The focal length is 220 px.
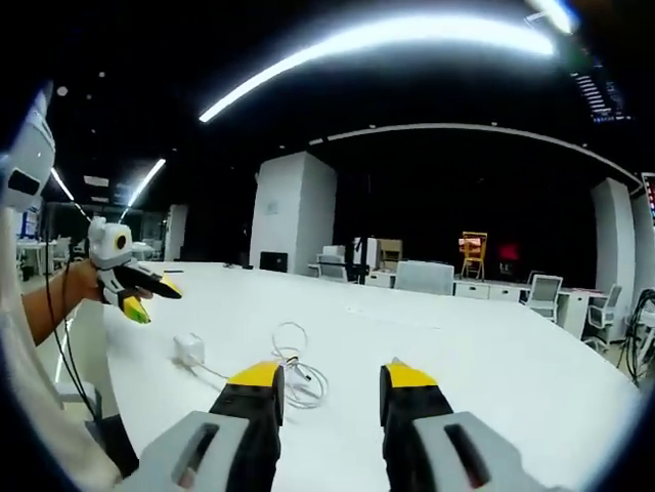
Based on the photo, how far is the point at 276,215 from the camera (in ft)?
10.02

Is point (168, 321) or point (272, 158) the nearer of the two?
point (168, 321)

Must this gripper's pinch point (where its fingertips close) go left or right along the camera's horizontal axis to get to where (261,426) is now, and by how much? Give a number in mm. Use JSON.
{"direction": "left", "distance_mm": 34}

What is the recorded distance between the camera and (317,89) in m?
1.89

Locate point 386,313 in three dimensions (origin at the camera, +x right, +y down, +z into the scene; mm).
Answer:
(168, 160, 616)

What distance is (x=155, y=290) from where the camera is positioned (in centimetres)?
27.4

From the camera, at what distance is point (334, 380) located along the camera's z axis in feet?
0.81

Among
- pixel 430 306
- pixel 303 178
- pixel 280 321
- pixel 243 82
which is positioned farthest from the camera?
pixel 303 178

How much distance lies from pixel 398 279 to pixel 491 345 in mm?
1254

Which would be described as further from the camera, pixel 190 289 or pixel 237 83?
pixel 237 83

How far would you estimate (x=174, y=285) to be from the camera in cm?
29.9

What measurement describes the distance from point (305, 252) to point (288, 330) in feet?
8.99

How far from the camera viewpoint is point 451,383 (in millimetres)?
224

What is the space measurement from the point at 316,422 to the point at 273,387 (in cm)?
13.2

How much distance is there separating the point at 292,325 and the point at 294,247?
2.53 metres

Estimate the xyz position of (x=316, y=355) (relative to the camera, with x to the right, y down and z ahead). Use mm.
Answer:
(-21, 152, 320)

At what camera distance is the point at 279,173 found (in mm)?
3060

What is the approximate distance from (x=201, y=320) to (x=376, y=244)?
2.36 metres

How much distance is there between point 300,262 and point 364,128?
2086 mm

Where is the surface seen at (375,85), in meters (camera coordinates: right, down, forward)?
(0.488, -1.880, 1.747)

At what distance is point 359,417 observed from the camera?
0.568 feet

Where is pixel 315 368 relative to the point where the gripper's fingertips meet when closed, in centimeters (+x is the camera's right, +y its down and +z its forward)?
(-3.1, 9.7, 14.8)

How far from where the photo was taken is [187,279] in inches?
32.30

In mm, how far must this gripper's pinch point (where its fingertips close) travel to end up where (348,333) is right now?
318

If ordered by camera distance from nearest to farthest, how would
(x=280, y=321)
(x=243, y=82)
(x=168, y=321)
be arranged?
(x=168, y=321) < (x=280, y=321) < (x=243, y=82)

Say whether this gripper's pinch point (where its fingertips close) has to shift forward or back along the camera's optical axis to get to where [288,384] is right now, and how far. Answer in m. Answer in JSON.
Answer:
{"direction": "forward", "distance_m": 0.098}

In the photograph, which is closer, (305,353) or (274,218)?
(305,353)
